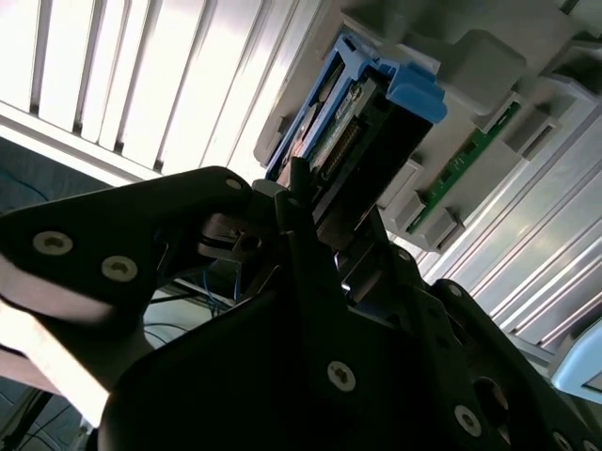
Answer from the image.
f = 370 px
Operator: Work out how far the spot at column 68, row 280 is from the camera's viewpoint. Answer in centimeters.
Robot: 6.5 cm
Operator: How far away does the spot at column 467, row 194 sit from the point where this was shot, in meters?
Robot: 0.341 m
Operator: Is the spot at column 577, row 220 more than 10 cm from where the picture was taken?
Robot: Yes
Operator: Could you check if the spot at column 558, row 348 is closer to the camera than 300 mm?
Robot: No
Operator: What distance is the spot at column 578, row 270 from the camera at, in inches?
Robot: 15.1 in
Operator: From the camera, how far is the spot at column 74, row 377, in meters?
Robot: 0.066 m
